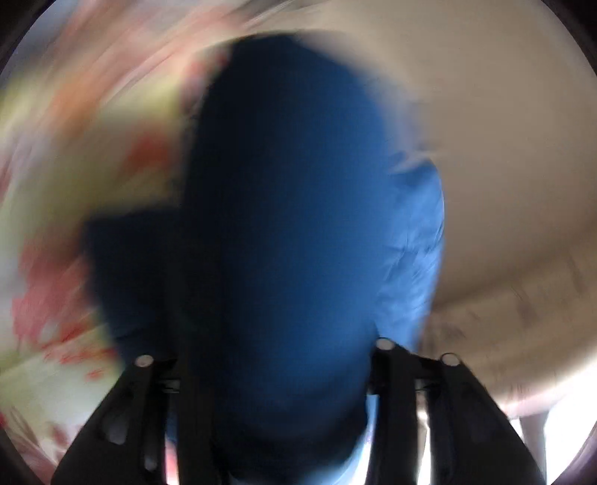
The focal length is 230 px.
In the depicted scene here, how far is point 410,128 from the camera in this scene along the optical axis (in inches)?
36.17

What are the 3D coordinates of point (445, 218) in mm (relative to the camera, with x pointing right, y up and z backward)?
(722, 139, -951)

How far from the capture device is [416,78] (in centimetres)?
80.1

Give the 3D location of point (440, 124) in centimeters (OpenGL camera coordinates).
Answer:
(69.3, 59.3, -84.1)

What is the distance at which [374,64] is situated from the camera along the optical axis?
874mm

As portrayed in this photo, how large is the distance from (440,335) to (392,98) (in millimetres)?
1123

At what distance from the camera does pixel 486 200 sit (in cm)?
82.5

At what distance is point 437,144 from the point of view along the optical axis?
2.885 ft

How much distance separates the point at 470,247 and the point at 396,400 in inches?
47.37

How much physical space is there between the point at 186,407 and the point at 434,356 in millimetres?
1007

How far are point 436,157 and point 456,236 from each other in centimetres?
39.9

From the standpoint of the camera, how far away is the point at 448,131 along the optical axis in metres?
0.834

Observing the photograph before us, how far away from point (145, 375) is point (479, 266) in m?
1.300

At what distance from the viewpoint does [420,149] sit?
925 mm

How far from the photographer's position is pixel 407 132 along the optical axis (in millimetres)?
931

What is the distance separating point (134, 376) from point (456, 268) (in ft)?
4.157

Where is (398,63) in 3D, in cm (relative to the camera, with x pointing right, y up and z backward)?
(51.7, 93.3, -81.1)

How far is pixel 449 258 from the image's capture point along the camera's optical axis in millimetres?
985
